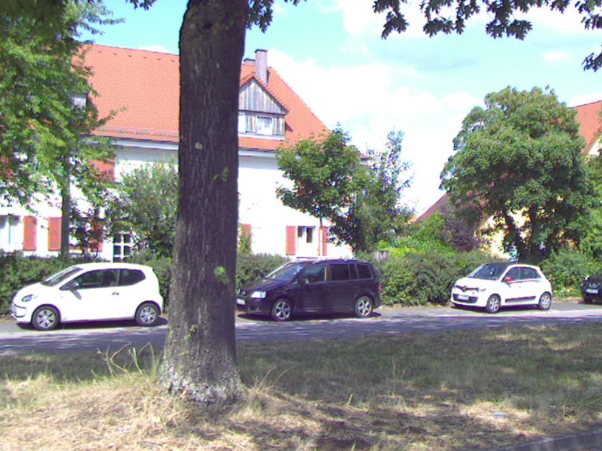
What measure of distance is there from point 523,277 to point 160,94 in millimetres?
18783

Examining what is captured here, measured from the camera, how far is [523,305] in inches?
1009

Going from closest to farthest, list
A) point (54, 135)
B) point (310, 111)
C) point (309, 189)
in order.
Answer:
point (54, 135), point (309, 189), point (310, 111)

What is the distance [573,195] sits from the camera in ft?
97.9

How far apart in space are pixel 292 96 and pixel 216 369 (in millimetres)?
33590

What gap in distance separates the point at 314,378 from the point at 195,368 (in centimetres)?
255

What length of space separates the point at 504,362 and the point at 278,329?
8.26 meters

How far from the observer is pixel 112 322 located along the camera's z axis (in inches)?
720

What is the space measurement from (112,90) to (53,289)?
1847 cm

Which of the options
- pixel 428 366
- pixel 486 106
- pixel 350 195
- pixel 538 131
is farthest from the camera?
pixel 486 106

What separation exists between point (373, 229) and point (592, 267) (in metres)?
10.3

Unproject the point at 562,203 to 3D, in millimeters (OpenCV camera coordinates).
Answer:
(10655, -865, 29695)

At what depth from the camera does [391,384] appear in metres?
7.10

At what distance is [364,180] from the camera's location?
25858 millimetres

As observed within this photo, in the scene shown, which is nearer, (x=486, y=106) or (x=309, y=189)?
(x=309, y=189)

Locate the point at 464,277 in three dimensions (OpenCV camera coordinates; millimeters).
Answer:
(5534, 1681, 24459)

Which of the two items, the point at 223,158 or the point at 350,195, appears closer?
the point at 223,158

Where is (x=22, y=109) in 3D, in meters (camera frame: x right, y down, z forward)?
(-7.83, -3.13, 20.31)

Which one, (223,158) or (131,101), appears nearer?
(223,158)

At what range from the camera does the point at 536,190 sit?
28.9 metres

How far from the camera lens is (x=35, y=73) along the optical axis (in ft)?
60.2

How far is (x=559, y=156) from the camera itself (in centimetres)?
2860

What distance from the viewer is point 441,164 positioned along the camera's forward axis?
111ft
